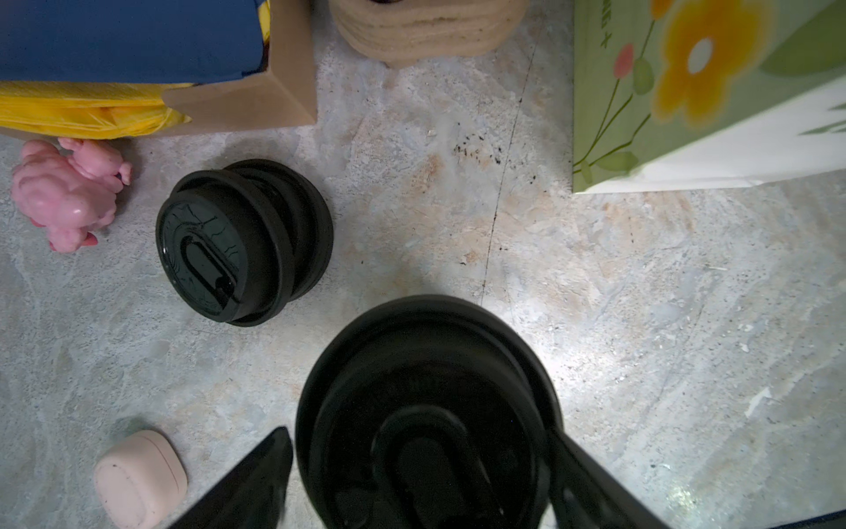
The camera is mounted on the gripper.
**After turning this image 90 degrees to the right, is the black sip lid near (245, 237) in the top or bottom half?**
top

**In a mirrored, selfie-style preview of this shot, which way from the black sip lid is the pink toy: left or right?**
right

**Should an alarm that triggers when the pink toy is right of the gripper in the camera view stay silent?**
yes

